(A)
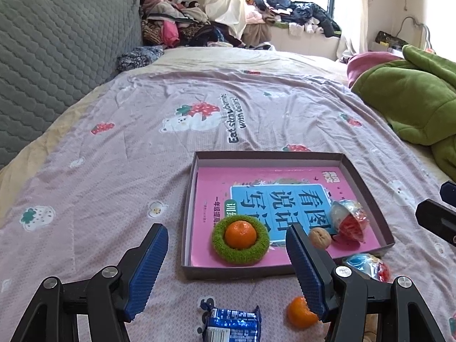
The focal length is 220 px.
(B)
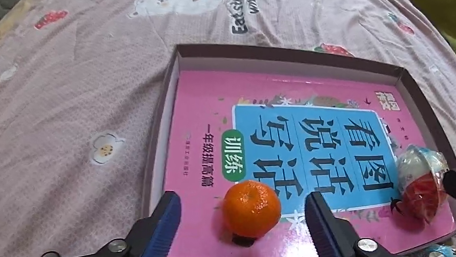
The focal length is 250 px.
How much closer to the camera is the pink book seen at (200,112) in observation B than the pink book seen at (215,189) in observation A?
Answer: 133 millimeters.
